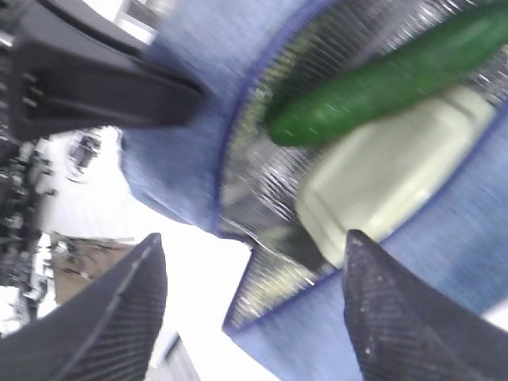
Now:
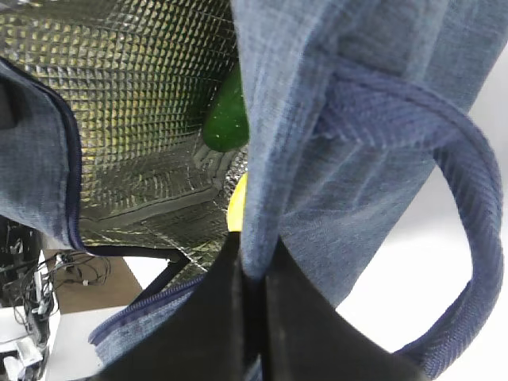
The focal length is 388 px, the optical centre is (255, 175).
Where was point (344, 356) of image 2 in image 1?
on the gripper
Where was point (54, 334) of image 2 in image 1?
hidden
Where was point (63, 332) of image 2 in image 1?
hidden
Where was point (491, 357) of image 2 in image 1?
out of view
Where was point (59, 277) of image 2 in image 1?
[59, 264]
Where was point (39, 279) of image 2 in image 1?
[39, 264]
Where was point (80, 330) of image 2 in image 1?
hidden
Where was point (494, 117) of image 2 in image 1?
out of view
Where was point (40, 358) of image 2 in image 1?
hidden
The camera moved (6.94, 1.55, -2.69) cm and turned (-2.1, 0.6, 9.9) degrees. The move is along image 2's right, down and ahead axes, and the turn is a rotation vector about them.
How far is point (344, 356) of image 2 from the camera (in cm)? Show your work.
Same point in image 1: it moves with the camera, so can't triangulate
Depth ~ 6.1 cm
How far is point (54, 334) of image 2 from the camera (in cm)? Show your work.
Same point in image 1: hidden, so can't triangulate
Depth ~ 140.2 cm
